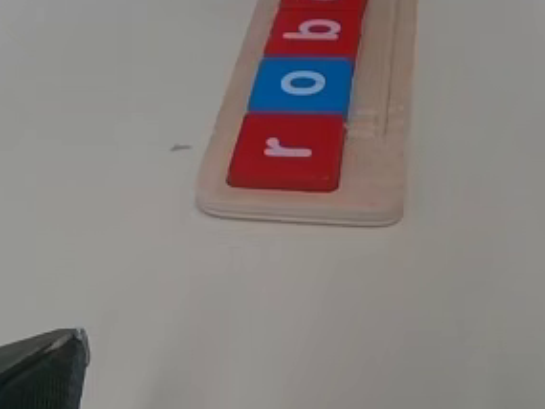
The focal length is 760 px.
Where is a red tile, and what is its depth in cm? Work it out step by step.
Pixel: (283, 150)
Edge pixels: (235, 149), (340, 154)
Span in the image = √((340 - 235)² + (154 - 149)²) = 105 px
Real span ≈ 3.3 cm
Distance = focal length · real span / span in the image = 760 · 3.3 / 105 = 23.9 cm
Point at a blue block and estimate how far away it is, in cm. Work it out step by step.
Pixel: (291, 86)
Edge pixels: (254, 83), (351, 89)
Span in the image = √((351 - 254)² + (89 - 83)²) = 97 px
Real span ≈ 3.3 cm
Distance = focal length · real span / span in the image = 760 · 3.3 / 97 = 25.9 cm
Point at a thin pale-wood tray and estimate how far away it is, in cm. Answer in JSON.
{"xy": [368, 201], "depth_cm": 22.1}
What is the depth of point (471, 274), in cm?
20.7
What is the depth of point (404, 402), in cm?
18.3
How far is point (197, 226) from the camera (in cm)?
22.7
